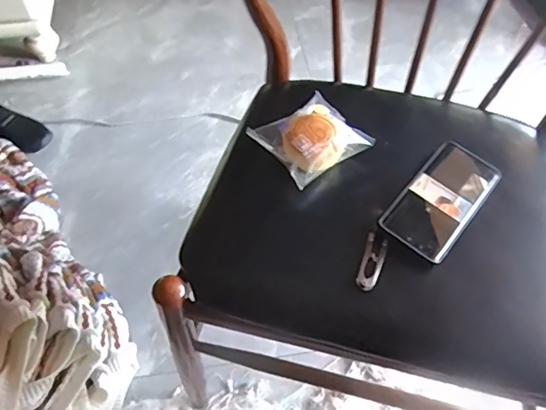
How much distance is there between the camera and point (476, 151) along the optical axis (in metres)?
0.615

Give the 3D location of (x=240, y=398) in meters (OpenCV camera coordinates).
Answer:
(-0.053, 0.316, 0.841)

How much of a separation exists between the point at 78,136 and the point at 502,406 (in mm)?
997

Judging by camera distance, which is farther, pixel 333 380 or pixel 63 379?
pixel 63 379

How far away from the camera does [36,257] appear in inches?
32.70

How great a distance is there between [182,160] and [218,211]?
573 mm

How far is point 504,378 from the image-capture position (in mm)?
528

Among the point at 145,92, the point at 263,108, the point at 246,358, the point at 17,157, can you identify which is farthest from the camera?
the point at 145,92

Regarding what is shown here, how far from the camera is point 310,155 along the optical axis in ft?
1.870

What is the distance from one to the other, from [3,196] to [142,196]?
0.260m

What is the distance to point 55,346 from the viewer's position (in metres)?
0.778

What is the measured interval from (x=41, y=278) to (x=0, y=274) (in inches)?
2.24

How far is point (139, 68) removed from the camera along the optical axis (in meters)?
1.294

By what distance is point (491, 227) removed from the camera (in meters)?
0.565

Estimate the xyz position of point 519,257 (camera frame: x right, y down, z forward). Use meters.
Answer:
(0.265, 0.057, 0.553)

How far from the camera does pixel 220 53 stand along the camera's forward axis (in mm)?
1348

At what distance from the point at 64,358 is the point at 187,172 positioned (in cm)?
48.5

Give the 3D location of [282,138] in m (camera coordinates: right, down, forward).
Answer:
(0.010, -0.075, 0.583)

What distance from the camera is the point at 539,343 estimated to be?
1.724ft

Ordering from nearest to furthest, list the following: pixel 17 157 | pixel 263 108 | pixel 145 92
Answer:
pixel 263 108, pixel 17 157, pixel 145 92

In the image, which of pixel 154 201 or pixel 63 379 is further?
pixel 154 201

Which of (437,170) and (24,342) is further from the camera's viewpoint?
(24,342)

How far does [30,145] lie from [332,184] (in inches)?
30.50
